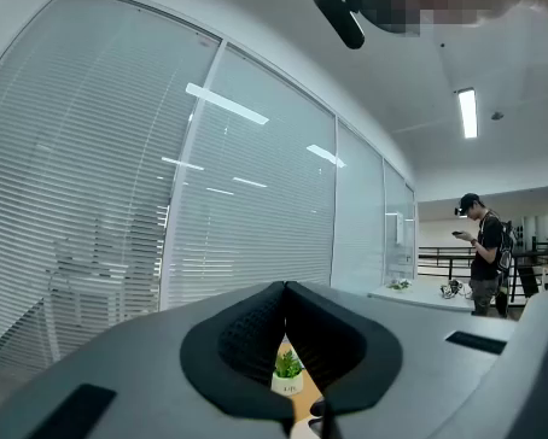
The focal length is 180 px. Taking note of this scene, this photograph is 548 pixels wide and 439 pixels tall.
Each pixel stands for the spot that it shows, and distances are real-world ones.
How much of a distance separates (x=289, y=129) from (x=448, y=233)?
4.486 meters

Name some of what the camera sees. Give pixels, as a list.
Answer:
- person [487,251]

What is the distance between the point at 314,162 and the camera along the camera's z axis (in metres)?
1.344

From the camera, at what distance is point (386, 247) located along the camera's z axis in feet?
7.343

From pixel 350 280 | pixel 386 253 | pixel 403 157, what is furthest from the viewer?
pixel 403 157

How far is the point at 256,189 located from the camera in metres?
1.050

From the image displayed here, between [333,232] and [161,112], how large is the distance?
145.3cm

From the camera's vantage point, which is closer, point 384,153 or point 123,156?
point 123,156

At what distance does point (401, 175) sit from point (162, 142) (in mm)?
3409

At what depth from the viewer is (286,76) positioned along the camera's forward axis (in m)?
1.112

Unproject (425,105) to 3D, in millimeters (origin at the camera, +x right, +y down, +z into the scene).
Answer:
(2532, -1834, 2089)

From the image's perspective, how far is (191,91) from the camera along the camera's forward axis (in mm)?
787

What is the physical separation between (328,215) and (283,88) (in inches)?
42.01

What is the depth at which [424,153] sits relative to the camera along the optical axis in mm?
3202

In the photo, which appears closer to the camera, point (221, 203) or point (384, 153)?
point (221, 203)

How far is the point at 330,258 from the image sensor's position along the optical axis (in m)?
1.466

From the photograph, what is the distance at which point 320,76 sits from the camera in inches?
56.33

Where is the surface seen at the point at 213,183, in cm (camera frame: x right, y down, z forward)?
(-31.5, -17.8, 90.0)
